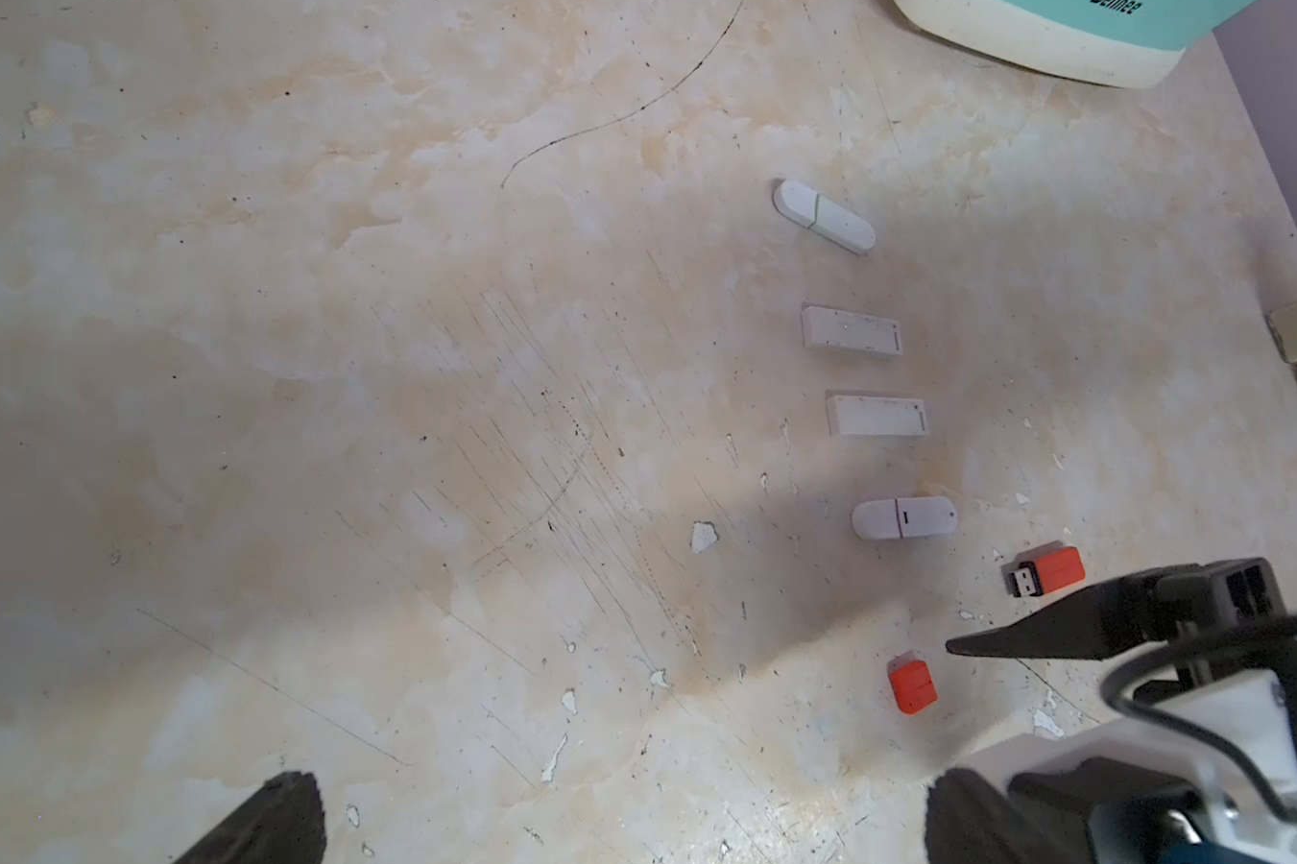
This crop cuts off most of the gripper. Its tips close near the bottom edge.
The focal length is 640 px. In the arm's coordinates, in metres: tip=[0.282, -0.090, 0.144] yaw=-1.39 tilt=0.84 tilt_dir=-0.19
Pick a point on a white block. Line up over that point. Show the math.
White block: at (830, 328)
Spot straight below the gripper: (469, 727)
Error right in the image ≈ 0.161 m
Error up in the image ≈ 0.161 m
Image right, in the arm's axes = (cos(yaw), sin(yaw)) = (cos(-1.39), sin(-1.39)) = (0.180, -0.984)
Image up, in the arm's axes = (-sin(yaw), cos(yaw)) = (0.984, 0.180)
Move = error right × image right + error up × image up = 0.161 × (0.180, -0.984) + 0.161 × (0.984, 0.180) = (0.187, -0.129) m
Target = tip + move = (0.282, -0.090) + (0.187, -0.129) = (0.469, -0.219) m
Length of the move = √(0.187² + (-0.129)²) = 0.227 m
Lined up already (within 0.02 m)? 0.227 ≥ 0.02, so no
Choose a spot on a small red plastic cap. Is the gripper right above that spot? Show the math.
Small red plastic cap: at (913, 688)
Spot straight below the gripper: (469, 727)
Error right in the image ≈ 0.189 m
Error up in the image ≈ 0.007 m
Image right, in the arm's axes = (cos(yaw), sin(yaw)) = (cos(-1.39), sin(-1.39)) = (0.180, -0.984)
Image up, in the arm's axes = (-sin(yaw), cos(yaw)) = (0.984, 0.180)
Move = error right × image right + error up × image up = 0.189 × (0.180, -0.984) + 0.007 × (0.984, 0.180) = (0.041, -0.185) m
Target = tip + move = (0.282, -0.090) + (0.041, -0.185) = (0.323, -0.275) m
Length of the move = √(0.041² + (-0.185)²) = 0.189 m
Lined up (within 0.02 m)? 0.189 ≥ 0.02, so no
